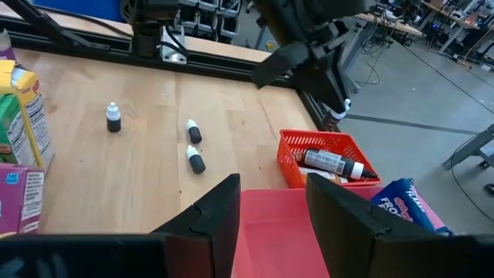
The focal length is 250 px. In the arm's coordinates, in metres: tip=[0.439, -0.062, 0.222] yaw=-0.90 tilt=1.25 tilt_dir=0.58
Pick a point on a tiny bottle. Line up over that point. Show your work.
Tiny bottle: at (113, 120)
Going straight down, the gripper lands: below the picture
Error right in the picture ≈ -0.165 m
Error up in the picture ≈ 0.224 m
Picture right, in the arm's axes = (cos(yaw), sin(yaw)) = (cos(-0.90), sin(-0.90)) = (0.622, -0.783)
Picture up, in the arm's axes = (-sin(yaw), cos(yaw)) = (0.783, 0.622)
Move = error right × picture right + error up × picture up = -0.165 × (0.622, -0.783) + 0.224 × (0.783, 0.622) = (0.073, 0.269) m
Goal = tip + move = (0.439, -0.062) + (0.073, 0.269) = (0.512, 0.207) m
Length of the move = √(0.073² + 0.269²) = 0.279 m
Lined up to begin with (within 0.02 m)? 0.279 ≥ 0.02, so no
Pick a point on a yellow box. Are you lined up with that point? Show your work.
Yellow box: at (19, 82)
Going straight down, the gripper lands: below the picture
Error right in the picture ≈ -0.209 m
Error up in the picture ≈ 0.138 m
Picture right, in the arm's axes = (cos(yaw), sin(yaw)) = (cos(-0.90), sin(-0.90)) = (0.622, -0.783)
Picture up, in the arm's axes = (-sin(yaw), cos(yaw)) = (0.783, 0.622)
Move = error right × picture right + error up × picture up = -0.209 × (0.622, -0.783) + 0.138 × (0.783, 0.622) = (-0.022, 0.249) m
Goal = tip + move = (0.439, -0.062) + (-0.022, 0.249) = (0.417, 0.187) m
Length of the move = √((-0.022)² + 0.249²) = 0.250 m
Lined up (within 0.02 m)? 0.250 ≥ 0.02, so no
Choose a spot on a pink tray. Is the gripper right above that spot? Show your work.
Pink tray: at (279, 252)
Going straight down, the gripper lands: below the picture
Error right in the picture ≈ 0.092 m
Error up in the picture ≈ 0.084 m
Picture right, in the arm's axes = (cos(yaw), sin(yaw)) = (cos(-0.90), sin(-0.90)) = (0.622, -0.783)
Picture up, in the arm's axes = (-sin(yaw), cos(yaw)) = (0.783, 0.622)
Move = error right × picture right + error up × picture up = 0.092 × (0.622, -0.783) + 0.084 × (0.783, 0.622) = (0.123, -0.020) m
Goal = tip + move = (0.439, -0.062) + (0.123, -0.020) = (0.562, -0.082) m
Length of the move = √(0.123² + (-0.020)²) = 0.125 m
Lined up (within 0.02 m)? 0.125 ≥ 0.02, so no
